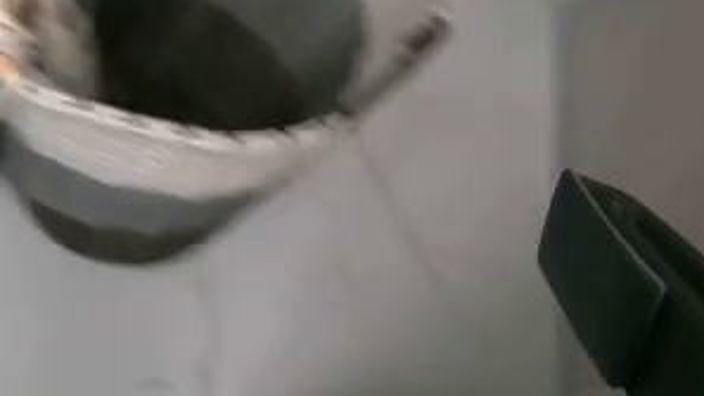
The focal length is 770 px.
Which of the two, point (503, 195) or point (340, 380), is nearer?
point (340, 380)

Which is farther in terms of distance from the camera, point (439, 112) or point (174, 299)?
point (439, 112)

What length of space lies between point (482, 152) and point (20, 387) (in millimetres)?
873

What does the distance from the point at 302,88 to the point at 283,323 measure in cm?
33.0

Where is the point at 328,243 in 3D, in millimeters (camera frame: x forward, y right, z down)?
(1173, -39, 69)

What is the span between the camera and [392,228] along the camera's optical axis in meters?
1.246

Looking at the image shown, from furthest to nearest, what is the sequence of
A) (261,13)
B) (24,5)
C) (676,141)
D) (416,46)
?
(676,141) > (261,13) > (416,46) > (24,5)

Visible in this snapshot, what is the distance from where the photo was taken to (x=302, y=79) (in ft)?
3.371

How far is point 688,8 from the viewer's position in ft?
4.621

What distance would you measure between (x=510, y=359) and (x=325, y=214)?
38.3 cm

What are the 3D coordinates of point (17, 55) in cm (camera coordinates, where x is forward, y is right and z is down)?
(54.9, -25.1, -10.8)

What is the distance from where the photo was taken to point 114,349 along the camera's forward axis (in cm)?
94.9

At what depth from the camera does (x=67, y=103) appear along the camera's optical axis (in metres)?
0.548

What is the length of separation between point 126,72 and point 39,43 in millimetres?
443

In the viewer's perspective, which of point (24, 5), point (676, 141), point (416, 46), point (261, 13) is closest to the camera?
point (24, 5)

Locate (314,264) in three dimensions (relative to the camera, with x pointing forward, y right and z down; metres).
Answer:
(1.148, -0.059, 0.099)

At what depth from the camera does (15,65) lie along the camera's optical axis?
0.543 m

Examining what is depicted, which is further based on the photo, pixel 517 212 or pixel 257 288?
pixel 517 212

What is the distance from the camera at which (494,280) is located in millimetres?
1319

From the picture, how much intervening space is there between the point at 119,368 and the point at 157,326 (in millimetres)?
77

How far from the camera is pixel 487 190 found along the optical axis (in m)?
1.384

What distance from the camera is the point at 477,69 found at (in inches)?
57.93

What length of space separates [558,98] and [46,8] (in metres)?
1.155
